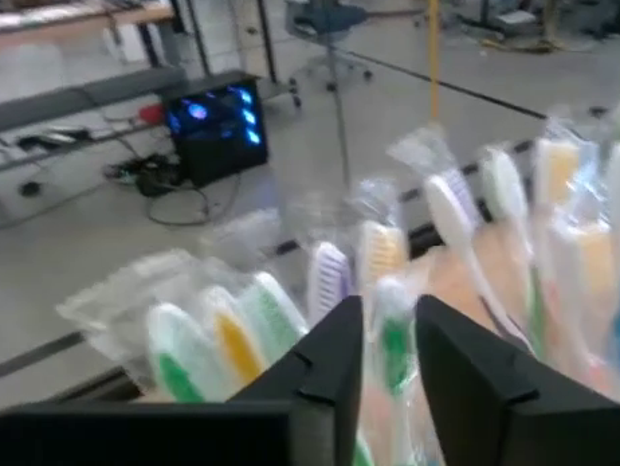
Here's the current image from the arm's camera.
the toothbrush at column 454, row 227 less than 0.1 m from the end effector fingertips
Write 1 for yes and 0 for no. 1
